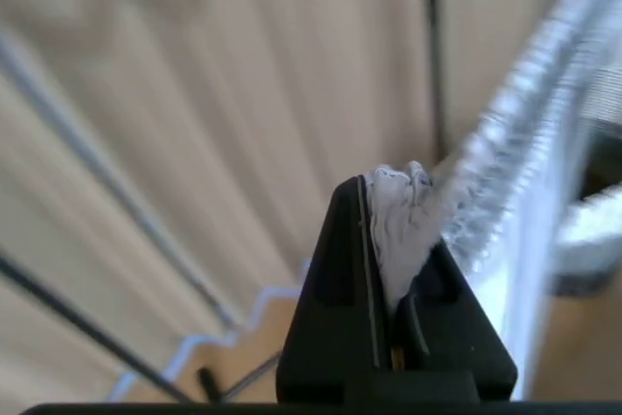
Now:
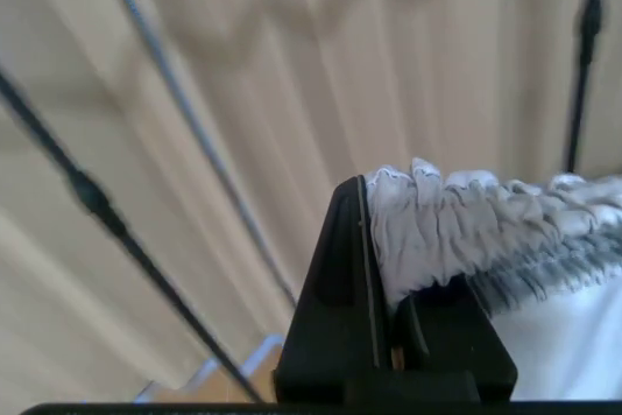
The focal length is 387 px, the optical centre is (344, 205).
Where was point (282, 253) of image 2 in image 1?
[185, 246]
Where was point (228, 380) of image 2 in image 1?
[151, 388]
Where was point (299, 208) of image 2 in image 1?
[195, 196]
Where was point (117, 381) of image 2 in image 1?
out of view
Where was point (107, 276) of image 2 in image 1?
out of view
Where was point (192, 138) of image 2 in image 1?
[56, 135]
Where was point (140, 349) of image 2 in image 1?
[36, 383]
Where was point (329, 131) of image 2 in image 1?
[212, 112]
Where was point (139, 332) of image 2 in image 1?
[31, 365]
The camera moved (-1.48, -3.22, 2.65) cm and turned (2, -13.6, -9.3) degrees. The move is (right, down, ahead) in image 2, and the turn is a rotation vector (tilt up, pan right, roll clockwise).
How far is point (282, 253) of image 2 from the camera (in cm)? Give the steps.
In image 1: (185, 246)
Lens distortion: small
Without the rotation = (185, 246) rotated by (-2, 13.6, 9.3) degrees = (279, 239)
Shift in y = 239 - 253 = -14 px
Pixels from centre = 239 - 205 = 34 px
Depth = (focal length * move down - pixels from centre * move ahead) / shift = (387 * (-3.22) - 34 * 2.65) / (-14) = (-1246.14 - 90.1) / (-14) = -1336.24 / (-14) = 95.4 cm
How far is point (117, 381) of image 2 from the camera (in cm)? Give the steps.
In image 1: out of view, so can't triangulate
Estimated depth ~ 113.1 cm
